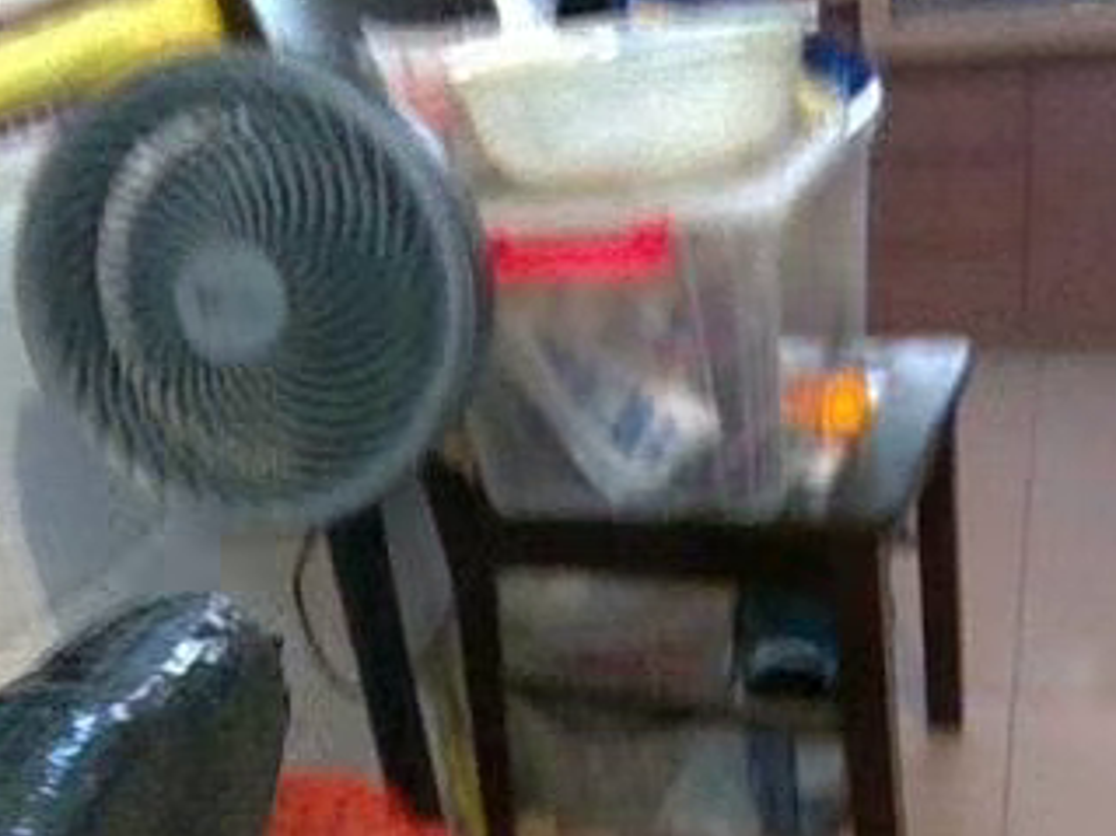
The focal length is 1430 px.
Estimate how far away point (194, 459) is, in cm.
76.4
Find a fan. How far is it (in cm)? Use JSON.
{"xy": [253, 281], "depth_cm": 72.7}
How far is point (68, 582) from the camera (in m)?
0.87
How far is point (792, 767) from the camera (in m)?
1.30
